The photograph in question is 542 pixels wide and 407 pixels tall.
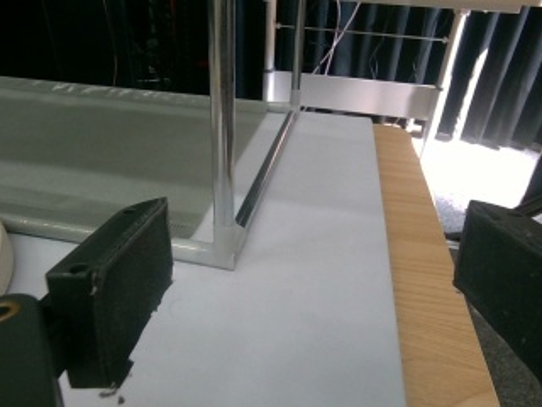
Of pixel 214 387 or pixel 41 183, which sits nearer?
pixel 214 387

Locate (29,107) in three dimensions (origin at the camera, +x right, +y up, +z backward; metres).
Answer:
(-0.257, 0.102, -0.394)

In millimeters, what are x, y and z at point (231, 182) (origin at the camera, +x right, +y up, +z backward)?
(-19, 10, -174)

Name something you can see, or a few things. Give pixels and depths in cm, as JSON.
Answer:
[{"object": "rack", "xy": [222, 128], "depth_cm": 15.8}]

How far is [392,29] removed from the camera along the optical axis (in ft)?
5.921

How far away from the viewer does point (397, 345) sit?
157 millimetres

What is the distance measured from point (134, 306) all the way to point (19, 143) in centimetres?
30.9

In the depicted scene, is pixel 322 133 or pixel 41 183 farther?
pixel 322 133

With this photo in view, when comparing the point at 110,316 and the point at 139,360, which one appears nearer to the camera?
the point at 110,316

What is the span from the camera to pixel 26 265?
18.8 centimetres

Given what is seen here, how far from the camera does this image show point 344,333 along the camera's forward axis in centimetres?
16.1

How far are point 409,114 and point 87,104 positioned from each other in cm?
140.4

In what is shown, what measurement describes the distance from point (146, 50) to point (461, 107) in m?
1.680

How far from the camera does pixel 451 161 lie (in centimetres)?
189.5

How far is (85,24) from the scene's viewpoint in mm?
1729

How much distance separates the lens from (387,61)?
1883mm

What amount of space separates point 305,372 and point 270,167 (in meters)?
0.164

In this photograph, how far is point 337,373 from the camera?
0.473 ft
